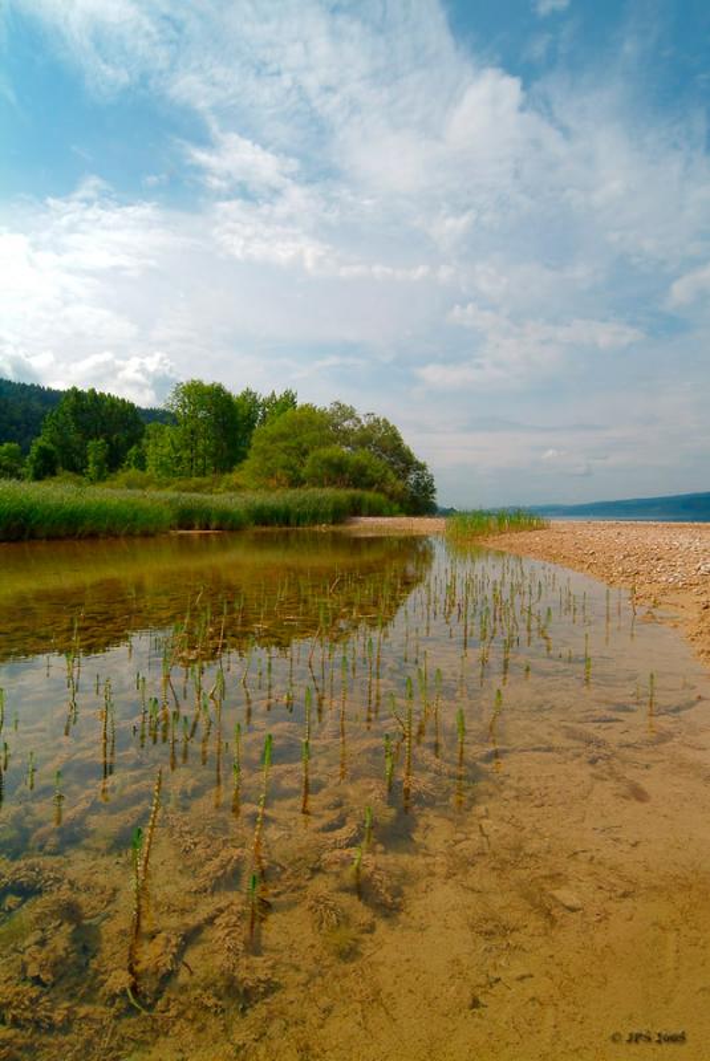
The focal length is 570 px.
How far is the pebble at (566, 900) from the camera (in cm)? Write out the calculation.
Edges: (555, 889), (581, 911)
Real size ≈ 17.0 cm
Apparent size = √((581 − 555)² + (911 − 889)²) = 34 px
Depth = focal length × real size / apparent size = 570 × 17.0 / 34 = 285.0 cm
